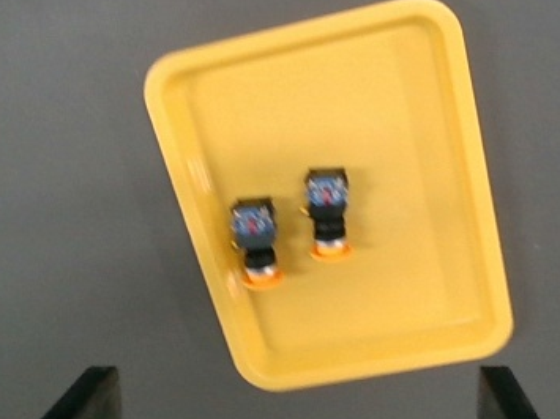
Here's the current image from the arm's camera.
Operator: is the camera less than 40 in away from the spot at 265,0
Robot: yes
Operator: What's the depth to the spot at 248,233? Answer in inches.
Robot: In camera coordinates, the spot at 248,233 has a depth of 21 in.
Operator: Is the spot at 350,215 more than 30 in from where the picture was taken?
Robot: no
